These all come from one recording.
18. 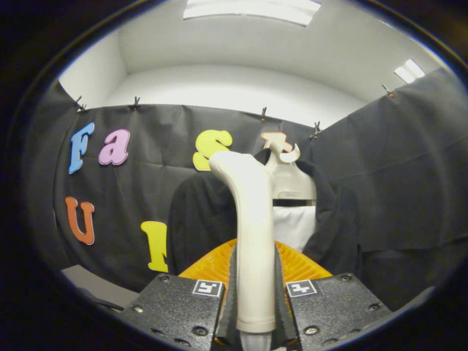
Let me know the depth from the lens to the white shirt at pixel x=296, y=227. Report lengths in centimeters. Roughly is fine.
Somewhere near 24 cm.
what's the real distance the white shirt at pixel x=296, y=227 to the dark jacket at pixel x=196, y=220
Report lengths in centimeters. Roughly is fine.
Around 17 cm, point to point.
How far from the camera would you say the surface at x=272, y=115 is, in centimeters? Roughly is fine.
95 cm or so.
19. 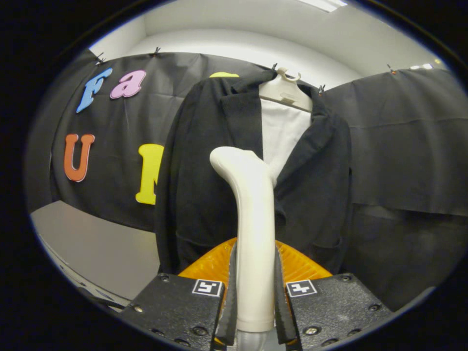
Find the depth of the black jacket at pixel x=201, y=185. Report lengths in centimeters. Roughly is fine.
About 24 cm from the camera.
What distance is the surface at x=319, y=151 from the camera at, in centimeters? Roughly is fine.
26 cm or so.
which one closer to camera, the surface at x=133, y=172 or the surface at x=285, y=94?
The surface at x=285, y=94, by the look of it.
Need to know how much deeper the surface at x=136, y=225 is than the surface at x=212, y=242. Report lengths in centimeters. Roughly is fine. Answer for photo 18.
Approximately 40 cm.
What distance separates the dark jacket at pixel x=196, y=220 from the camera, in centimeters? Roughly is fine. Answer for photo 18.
24 cm, roughly.
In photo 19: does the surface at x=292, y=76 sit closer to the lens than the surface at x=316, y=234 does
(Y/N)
N.
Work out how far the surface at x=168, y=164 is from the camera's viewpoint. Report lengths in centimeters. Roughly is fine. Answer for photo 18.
Maybe 74 cm.
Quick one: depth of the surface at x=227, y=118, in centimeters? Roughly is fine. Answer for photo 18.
86 cm.
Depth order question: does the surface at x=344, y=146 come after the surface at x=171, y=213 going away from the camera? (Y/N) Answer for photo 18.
Y.
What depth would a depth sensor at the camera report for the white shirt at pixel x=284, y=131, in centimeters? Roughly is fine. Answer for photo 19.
The camera is 27 cm from the white shirt at pixel x=284, y=131.
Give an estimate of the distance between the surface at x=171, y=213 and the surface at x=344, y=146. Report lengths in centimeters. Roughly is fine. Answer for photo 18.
Just about 80 cm.
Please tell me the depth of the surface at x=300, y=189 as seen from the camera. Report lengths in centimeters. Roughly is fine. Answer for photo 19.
26 cm, roughly.
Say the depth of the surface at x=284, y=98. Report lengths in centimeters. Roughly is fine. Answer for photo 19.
It's about 29 cm away.
